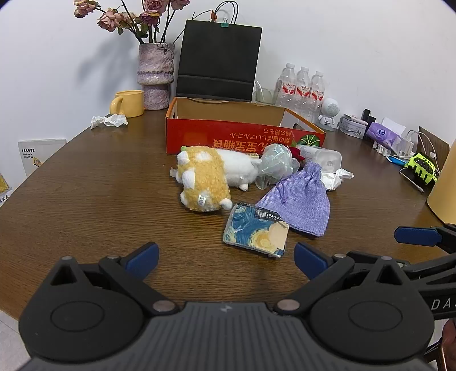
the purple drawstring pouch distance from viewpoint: 29.7 cm
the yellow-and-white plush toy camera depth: 23.7 cm
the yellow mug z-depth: 55.1 cm
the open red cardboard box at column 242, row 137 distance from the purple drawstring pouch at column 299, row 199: 16.4 cm
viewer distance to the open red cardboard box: 38.8 cm
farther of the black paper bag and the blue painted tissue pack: The black paper bag
